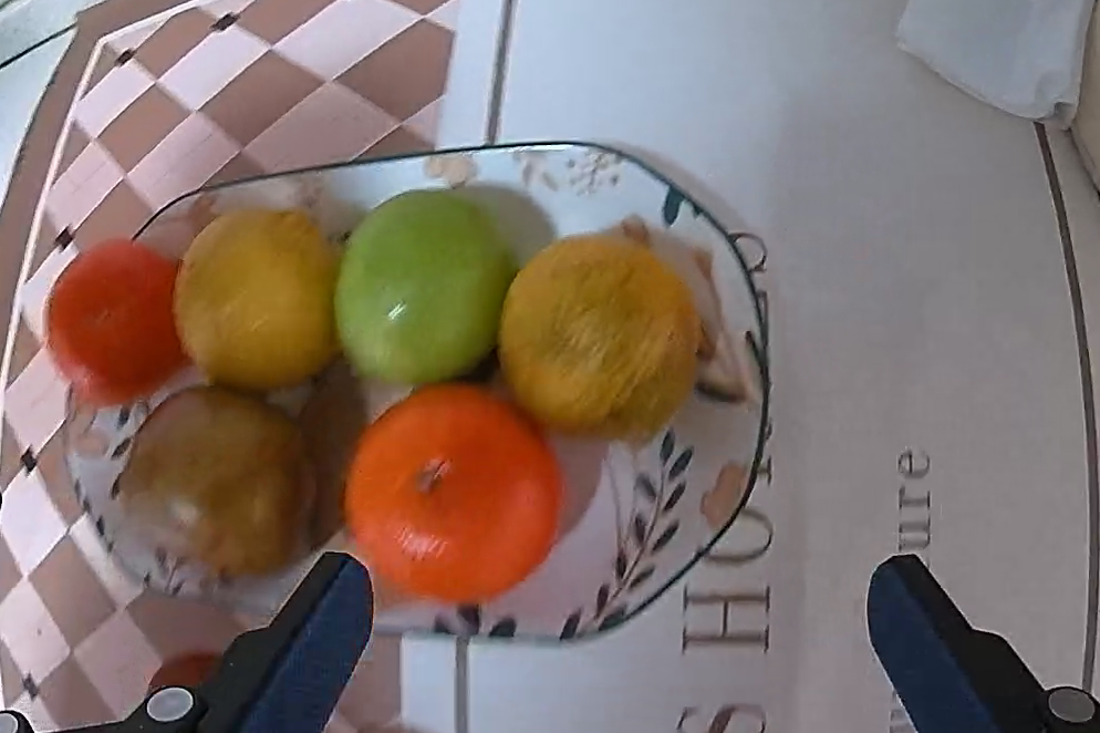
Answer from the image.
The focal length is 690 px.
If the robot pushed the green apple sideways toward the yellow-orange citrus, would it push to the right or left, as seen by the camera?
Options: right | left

right

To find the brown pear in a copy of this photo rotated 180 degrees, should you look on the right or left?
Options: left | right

right

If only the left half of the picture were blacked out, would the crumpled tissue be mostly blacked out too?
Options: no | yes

no

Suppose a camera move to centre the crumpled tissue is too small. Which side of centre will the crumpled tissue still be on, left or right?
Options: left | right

right

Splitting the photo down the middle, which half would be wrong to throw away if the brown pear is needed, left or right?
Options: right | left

left

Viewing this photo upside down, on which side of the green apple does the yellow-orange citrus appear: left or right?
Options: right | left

left

